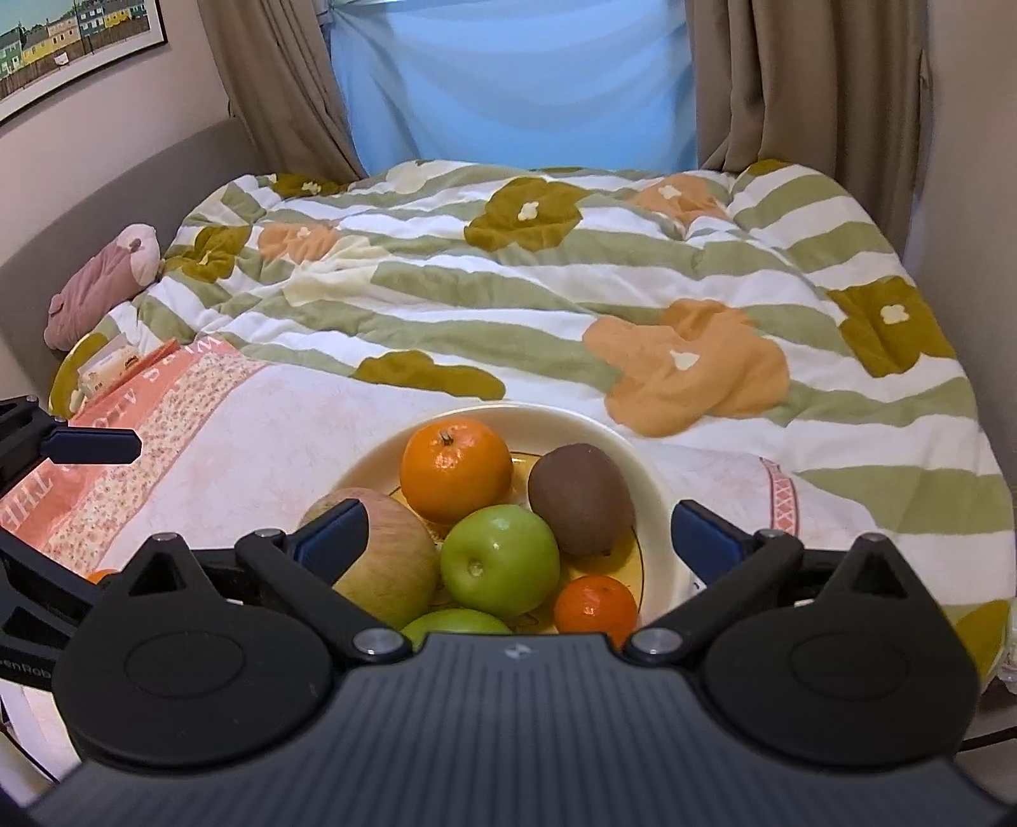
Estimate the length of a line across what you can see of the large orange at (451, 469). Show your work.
Actual size: about 6.3 cm
Endpoints: (402, 494), (505, 444)
Size in the image = sqrt((505 - 402)^2 + (494 - 444)^2) = 114 px
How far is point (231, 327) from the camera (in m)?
0.886
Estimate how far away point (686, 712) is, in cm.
4.3
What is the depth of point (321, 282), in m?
0.878
